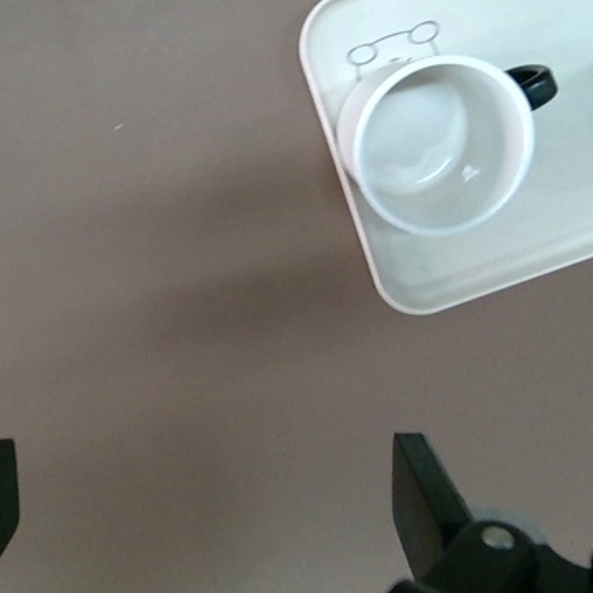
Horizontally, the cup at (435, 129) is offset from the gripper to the right.
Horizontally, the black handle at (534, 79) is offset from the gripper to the right.
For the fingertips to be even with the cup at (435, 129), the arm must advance 26.3 cm.
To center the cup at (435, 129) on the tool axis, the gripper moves 13.2 cm to the right and 9.2 cm up.
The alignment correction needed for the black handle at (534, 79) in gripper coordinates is 16.6 cm to the right and 11.7 cm up.
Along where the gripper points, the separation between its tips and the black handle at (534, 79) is 19.4 cm.
